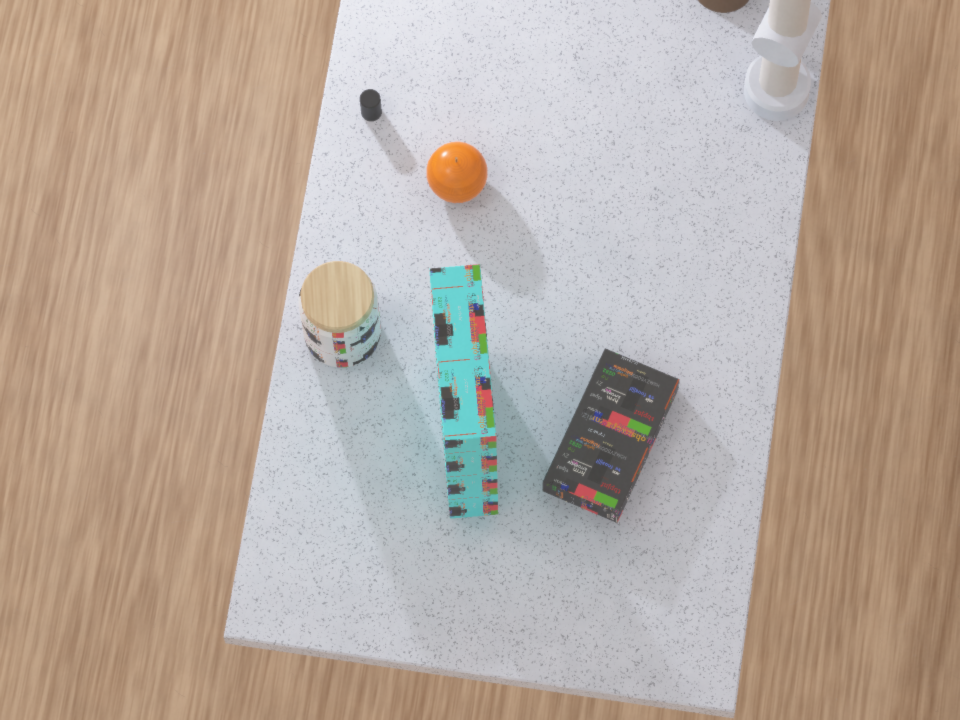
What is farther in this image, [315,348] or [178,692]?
[178,692]

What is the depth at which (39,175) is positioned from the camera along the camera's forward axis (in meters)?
5.010

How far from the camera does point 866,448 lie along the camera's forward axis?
4.860 metres

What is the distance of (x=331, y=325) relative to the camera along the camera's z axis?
3.823 meters

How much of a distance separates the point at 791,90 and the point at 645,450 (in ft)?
1.499

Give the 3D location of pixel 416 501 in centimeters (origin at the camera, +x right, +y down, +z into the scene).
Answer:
(-7.0, 15.5, 388.5)

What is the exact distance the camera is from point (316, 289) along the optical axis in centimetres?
383.7

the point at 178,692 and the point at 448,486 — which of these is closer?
the point at 448,486

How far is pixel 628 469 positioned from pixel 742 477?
131mm

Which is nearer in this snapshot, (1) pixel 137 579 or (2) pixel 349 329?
(2) pixel 349 329

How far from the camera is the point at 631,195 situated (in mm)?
4001

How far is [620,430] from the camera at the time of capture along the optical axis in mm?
3872

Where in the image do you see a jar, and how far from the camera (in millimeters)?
(339,314), 3827 millimeters

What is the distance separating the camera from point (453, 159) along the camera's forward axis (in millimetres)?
3950

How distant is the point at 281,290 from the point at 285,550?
112.4 centimetres

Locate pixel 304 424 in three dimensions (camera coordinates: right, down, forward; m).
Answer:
(-0.194, 0.071, 3.916)

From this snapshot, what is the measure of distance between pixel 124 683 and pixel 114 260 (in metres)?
0.611

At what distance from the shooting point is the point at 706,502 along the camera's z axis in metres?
3.880
